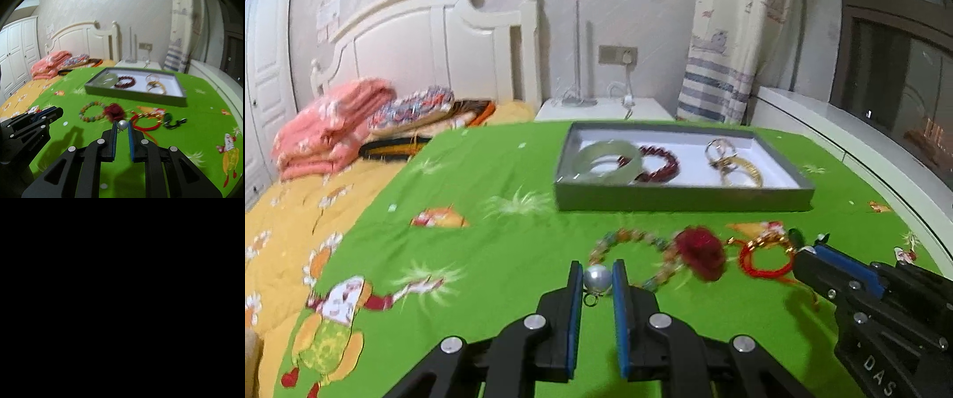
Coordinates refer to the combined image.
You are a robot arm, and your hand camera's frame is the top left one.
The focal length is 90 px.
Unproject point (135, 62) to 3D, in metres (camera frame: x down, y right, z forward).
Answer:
(-0.470, 0.157, 1.081)

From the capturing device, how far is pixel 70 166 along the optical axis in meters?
0.042

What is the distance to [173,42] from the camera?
67.7 centimetres

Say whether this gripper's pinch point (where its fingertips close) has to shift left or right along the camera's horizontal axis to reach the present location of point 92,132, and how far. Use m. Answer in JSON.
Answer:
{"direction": "left", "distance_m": 0.060}

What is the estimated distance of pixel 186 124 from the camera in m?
0.172

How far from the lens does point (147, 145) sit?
2.61 inches

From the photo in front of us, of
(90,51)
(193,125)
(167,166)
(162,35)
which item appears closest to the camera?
(167,166)

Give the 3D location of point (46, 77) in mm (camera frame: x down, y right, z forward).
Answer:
(-320, -1059, 955)

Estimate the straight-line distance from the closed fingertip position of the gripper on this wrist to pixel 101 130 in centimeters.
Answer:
6.8

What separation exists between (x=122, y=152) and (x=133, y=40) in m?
1.234

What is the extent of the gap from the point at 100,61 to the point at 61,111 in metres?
1.090

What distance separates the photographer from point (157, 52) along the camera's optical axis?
1039 mm

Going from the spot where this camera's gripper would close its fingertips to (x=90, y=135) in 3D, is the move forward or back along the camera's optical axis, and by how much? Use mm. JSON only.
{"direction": "forward", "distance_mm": 39}

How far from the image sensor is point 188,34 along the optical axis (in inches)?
16.03

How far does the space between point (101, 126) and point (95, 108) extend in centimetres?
6.0

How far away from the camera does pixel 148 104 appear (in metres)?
0.233

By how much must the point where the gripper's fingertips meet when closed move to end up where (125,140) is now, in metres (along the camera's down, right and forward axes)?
(0.035, 0.005, 0.029)

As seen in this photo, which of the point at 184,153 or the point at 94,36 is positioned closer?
the point at 184,153

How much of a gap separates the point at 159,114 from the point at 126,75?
0.757 feet

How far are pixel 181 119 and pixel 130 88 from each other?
17.5 cm

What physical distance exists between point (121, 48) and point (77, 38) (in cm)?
70.5

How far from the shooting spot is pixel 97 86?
0.254 m

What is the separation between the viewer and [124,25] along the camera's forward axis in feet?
2.975

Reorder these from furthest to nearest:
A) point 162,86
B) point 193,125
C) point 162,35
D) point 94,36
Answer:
point 94,36 → point 162,35 → point 162,86 → point 193,125

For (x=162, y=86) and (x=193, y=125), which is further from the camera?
(x=162, y=86)

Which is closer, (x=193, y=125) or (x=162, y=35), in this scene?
(x=193, y=125)

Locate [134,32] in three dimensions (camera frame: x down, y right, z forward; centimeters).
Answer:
(-85.3, 15.5, 94.8)
